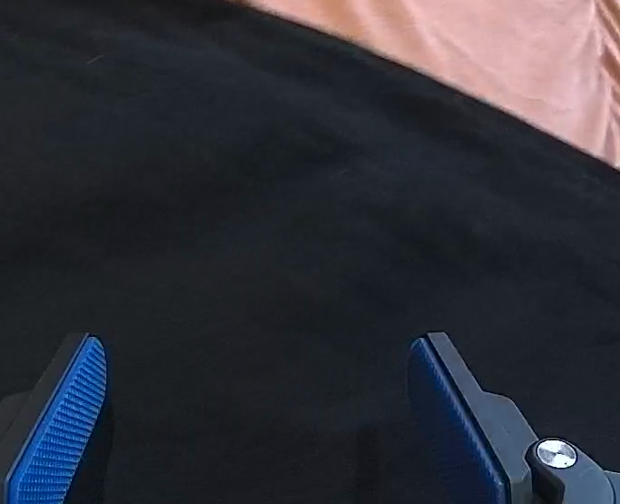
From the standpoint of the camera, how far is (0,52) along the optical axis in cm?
15.6

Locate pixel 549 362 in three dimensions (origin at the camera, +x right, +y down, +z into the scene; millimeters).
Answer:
(94, 44, 203)

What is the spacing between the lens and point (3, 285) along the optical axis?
0.445 feet

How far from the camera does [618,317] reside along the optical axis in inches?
8.93

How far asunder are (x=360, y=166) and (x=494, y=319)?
7.4 centimetres

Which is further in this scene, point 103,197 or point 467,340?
point 467,340

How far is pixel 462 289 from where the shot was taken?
0.639ft

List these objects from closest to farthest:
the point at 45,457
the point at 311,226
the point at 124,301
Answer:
the point at 45,457, the point at 124,301, the point at 311,226

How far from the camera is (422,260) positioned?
7.48 inches

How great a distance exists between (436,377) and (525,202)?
0.464 feet

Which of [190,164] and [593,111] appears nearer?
[190,164]

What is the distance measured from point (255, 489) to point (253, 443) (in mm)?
13

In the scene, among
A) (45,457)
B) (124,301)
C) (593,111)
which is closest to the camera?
(45,457)

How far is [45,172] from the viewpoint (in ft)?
0.495

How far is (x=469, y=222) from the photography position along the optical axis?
20.3 centimetres

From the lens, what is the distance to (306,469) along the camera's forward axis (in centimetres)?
15.2

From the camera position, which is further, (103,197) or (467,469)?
(103,197)

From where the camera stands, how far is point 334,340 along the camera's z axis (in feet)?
0.555

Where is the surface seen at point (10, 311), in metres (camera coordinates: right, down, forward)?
(-0.079, 0.018, 0.134)

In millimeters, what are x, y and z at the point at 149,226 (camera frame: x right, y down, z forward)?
(-46, -7, 158)

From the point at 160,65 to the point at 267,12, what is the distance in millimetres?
58
